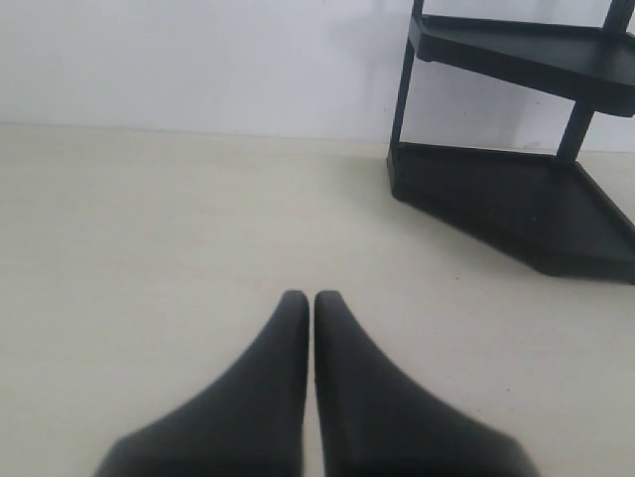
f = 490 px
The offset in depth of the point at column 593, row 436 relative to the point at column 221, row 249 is -15 cm.
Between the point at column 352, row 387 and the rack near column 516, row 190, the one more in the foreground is the point at column 352, row 387.
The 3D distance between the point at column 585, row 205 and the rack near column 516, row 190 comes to 7 cm.
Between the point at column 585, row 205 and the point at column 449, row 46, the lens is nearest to the point at column 449, row 46.
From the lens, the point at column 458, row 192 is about 55 cm away.
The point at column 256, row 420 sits 6 cm from the camera.
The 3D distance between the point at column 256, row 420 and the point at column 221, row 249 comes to 41 cm.
